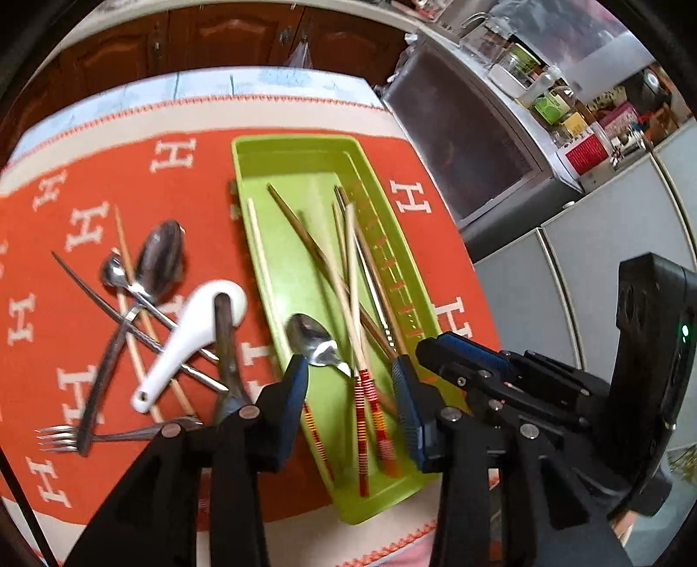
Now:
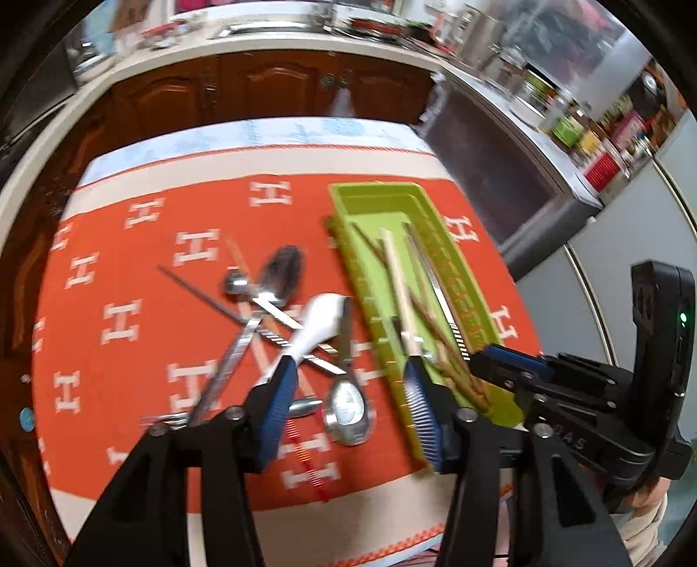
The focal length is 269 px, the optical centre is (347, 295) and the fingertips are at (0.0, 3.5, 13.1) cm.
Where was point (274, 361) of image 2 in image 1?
[150, 369]
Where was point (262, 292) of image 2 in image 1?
[134, 282]
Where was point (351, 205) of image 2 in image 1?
[261, 163]
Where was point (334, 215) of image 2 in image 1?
[237, 177]
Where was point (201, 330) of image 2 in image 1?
[83, 330]
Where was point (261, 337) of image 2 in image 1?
[135, 339]
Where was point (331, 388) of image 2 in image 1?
[216, 406]
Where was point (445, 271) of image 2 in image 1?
[380, 250]
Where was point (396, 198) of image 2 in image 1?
[326, 155]
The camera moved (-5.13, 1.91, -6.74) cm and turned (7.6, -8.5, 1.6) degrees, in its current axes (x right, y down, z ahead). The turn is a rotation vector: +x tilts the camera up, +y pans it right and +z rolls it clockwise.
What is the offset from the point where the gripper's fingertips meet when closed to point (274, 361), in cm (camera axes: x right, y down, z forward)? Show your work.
In image 1: (150, 369)
Lens distortion: too large to triangulate
Depth ≈ 22.9 cm
Right of the camera ≈ -6.5 cm
Down from the camera ≈ 5.9 cm
From the fingertips = (right, down, depth) − fingertips = (-6.5, 5.9, 22.9) − (0.0, 3.5, 13.1) = (-6.5, 2.4, 9.8) cm
Between the fingers? no
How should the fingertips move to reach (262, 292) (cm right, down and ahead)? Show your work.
In image 1: (134, 282)
Lens distortion: too large to triangulate
Depth ≈ 23.8 cm
Right of the camera ≈ -7.8 cm
Down from the camera ≈ -0.3 cm
From the fingertips = (right, down, depth) − fingertips = (-7.8, -0.3, 23.8) − (0.0, 3.5, 13.1) = (-7.8, -3.8, 10.7) cm
Between the fingers? no
